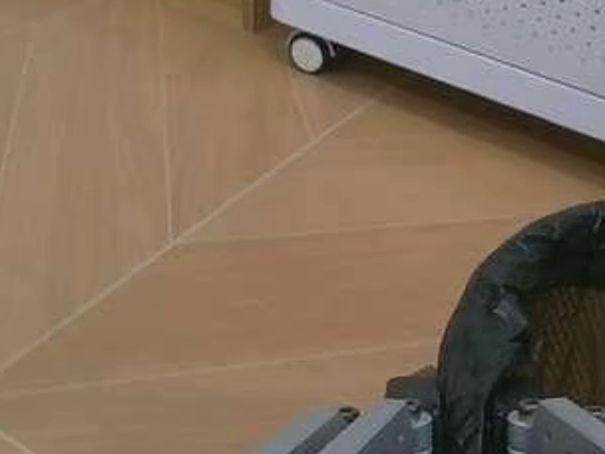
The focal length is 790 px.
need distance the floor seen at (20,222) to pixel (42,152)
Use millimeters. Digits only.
102
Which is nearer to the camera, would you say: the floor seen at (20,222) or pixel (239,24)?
floor seen at (20,222)
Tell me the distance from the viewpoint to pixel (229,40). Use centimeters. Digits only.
95.8
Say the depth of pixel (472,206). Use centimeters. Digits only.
72.5
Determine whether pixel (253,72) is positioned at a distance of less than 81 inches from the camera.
Yes.
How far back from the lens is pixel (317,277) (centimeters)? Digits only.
64.3
